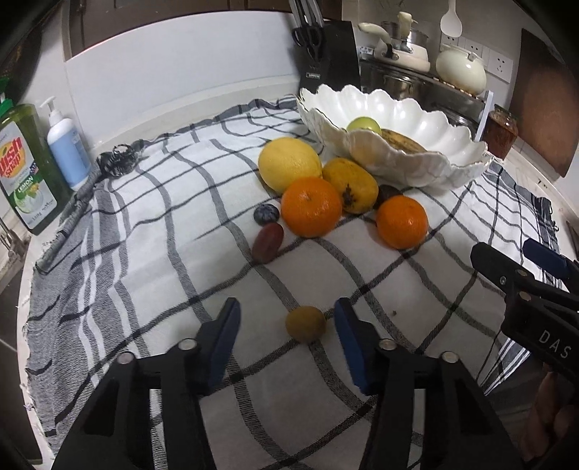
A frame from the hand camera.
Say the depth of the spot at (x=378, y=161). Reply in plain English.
The spot at (x=378, y=161) sits 18.6 centimeters from the camera.
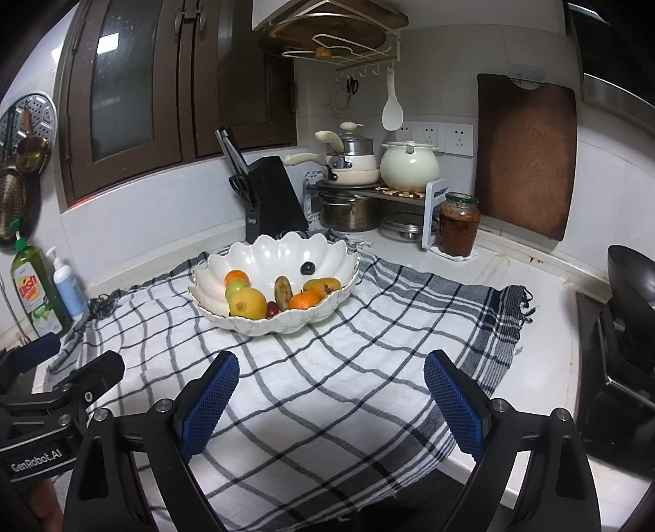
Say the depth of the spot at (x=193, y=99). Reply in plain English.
The spot at (x=193, y=99) sits 49.8 centimeters from the camera.
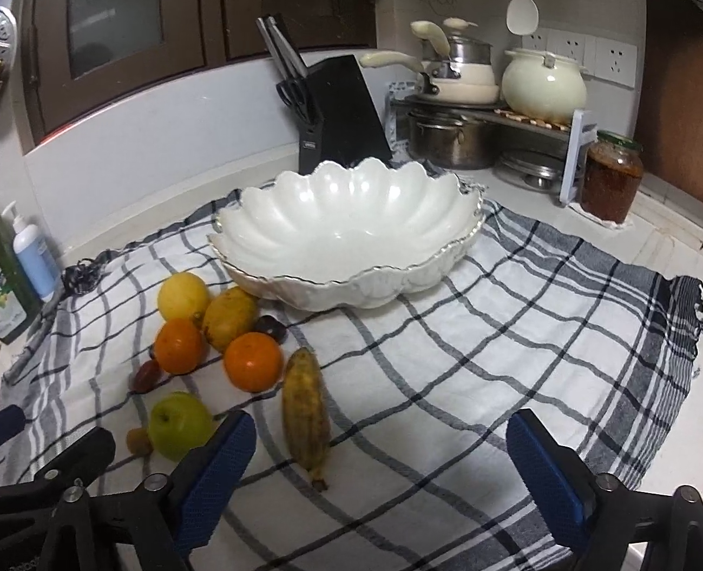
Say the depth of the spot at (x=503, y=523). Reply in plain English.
The spot at (x=503, y=523) sits 15.4 centimeters from the camera.
